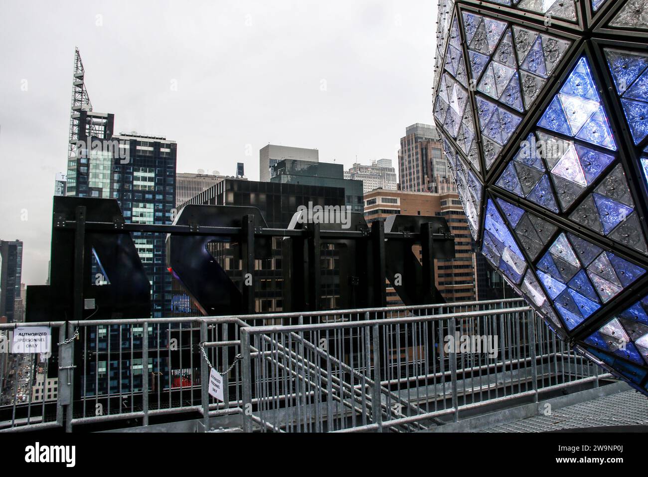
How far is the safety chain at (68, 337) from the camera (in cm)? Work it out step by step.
Endpoints: (56, 343), (79, 338)
Actual size ~ 24.2 cm
Apparent size = sqrt((79 - 56)**2 + (343 - 338)**2) = 24 px
Focal length ~ 470 px
Depth = focal length * actual size / apparent size = 470 * 24.2 / 24 = 473.9 cm
